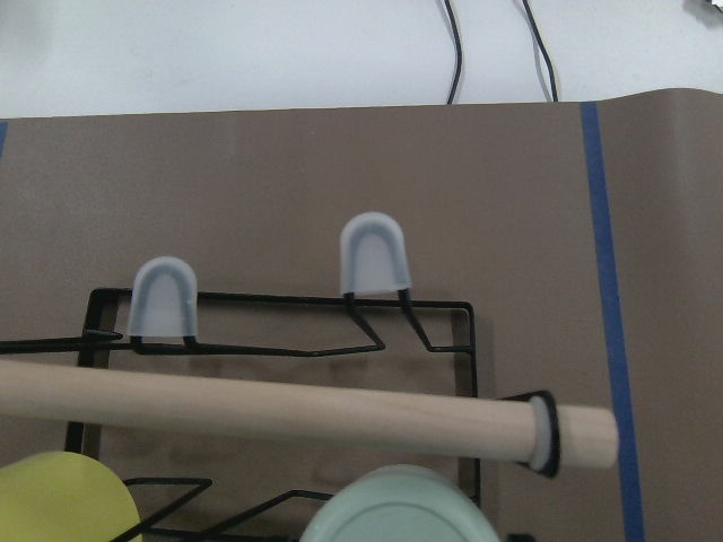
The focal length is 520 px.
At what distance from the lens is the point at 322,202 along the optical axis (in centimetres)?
33.4

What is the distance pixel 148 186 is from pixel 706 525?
0.379m

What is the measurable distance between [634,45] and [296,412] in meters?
0.478

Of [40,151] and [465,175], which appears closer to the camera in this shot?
[465,175]

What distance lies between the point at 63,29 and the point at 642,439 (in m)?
0.601

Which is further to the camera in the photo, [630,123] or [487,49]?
[487,49]

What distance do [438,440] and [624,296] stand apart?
213 mm

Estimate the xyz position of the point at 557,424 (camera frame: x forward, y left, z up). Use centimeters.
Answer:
(13.8, -5.2, -4.0)

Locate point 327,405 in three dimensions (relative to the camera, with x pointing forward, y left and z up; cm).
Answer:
(14.2, 0.9, -3.6)

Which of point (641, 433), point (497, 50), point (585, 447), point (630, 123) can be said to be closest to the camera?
point (585, 447)

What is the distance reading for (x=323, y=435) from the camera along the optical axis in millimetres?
141

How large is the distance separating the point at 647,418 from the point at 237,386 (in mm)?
240

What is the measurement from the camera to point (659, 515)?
0.273m

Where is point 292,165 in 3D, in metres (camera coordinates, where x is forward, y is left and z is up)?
(0.343, 0.045, 0.071)

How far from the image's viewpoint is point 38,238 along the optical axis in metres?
0.344

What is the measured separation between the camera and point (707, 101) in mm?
327

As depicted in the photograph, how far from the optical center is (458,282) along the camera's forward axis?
12.34 inches

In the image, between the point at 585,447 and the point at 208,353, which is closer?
the point at 585,447

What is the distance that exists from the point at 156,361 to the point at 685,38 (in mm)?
507

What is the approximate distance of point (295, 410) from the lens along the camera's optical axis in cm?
14.2

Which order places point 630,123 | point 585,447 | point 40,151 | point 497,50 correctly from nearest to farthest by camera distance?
point 585,447, point 630,123, point 40,151, point 497,50

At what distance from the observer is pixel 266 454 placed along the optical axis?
294 millimetres

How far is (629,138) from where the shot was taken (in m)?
0.328
